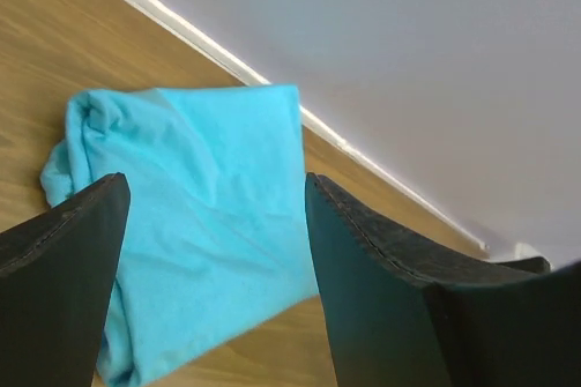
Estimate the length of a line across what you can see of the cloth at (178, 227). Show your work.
True size ≈ 19.9 cm
Opposite edges: (165, 90), (191, 359)
Size in pixels = √((191 − 165)² + (359 − 90)²) = 270 px
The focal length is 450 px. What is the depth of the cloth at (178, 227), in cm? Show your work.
Distance = focal length × true size / size in pixels = 450 × 19.9 / 270 = 33.2 cm
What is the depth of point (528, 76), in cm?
42.3
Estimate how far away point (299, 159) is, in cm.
45.3
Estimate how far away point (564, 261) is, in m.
0.849
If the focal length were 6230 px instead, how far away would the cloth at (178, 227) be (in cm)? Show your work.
Distance = focal length × true size / size in pixels = 6230 × 19.9 / 270 = 459.2 cm
